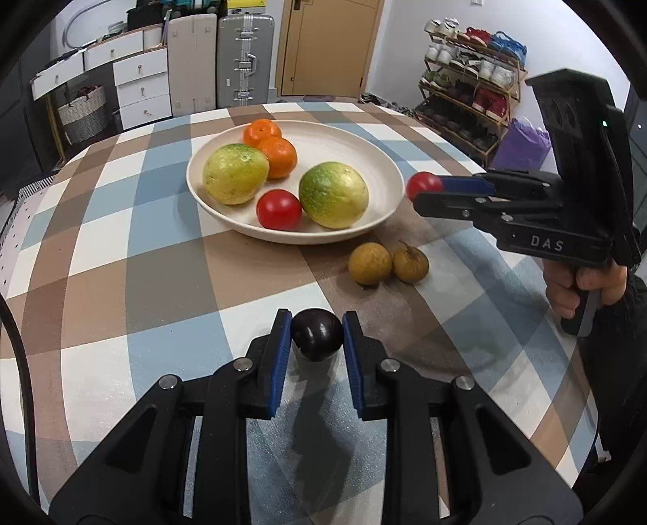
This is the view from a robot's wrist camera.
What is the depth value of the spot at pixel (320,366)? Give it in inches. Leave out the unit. 6
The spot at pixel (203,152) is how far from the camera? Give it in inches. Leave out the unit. 9
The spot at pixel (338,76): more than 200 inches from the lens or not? No.
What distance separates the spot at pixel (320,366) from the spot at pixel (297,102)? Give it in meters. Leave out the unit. 0.52
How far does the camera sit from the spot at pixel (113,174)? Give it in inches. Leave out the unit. 10
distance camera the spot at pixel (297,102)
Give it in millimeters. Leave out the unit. 471
